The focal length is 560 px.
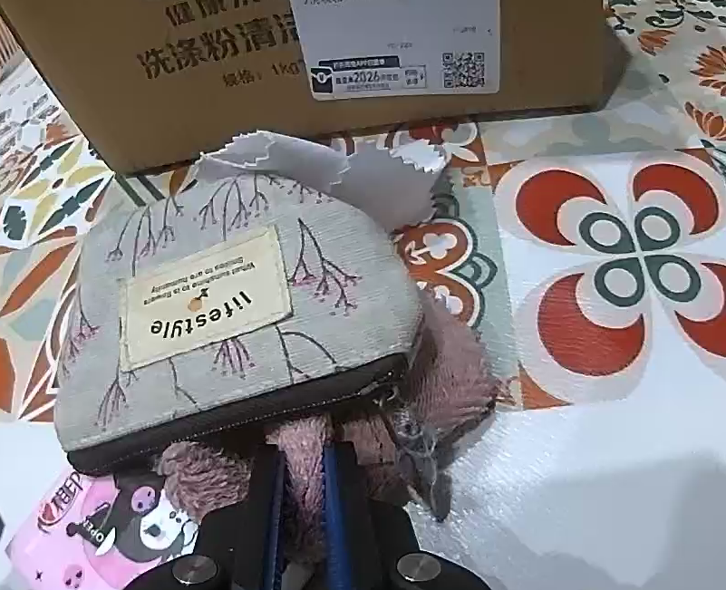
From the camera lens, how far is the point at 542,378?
151 mm

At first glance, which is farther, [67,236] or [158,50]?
[67,236]

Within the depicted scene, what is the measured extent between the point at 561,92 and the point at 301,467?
174 millimetres

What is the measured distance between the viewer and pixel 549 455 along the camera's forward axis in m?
0.14

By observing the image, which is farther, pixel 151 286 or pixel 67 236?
pixel 67 236

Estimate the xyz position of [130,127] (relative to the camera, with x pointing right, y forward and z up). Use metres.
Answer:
(-0.104, 0.231, 0.078)

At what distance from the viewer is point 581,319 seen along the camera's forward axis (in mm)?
159

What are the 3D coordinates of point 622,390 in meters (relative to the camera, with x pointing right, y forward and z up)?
(0.073, 0.143, -0.026)

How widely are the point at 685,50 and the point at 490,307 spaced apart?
18.7 cm

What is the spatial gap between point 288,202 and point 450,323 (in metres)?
0.05

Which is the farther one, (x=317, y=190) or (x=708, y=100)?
(x=708, y=100)

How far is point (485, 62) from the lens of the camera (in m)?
0.20

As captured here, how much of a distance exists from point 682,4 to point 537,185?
0.625 feet

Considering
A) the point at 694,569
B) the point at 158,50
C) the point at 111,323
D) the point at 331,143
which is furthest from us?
the point at 331,143

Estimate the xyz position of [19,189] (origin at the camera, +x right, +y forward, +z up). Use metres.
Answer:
(-0.210, 0.295, 0.067)

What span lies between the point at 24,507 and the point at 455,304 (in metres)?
0.16

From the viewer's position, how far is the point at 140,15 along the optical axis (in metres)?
0.18

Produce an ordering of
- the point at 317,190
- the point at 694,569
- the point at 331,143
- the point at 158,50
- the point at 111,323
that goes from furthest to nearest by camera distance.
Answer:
the point at 331,143 → the point at 158,50 → the point at 317,190 → the point at 111,323 → the point at 694,569

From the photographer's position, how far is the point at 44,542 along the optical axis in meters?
0.12

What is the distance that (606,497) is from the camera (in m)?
0.13

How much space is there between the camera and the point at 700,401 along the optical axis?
13.4 cm

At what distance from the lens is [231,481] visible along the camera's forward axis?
11.8 cm

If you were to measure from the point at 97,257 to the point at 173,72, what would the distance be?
96 mm
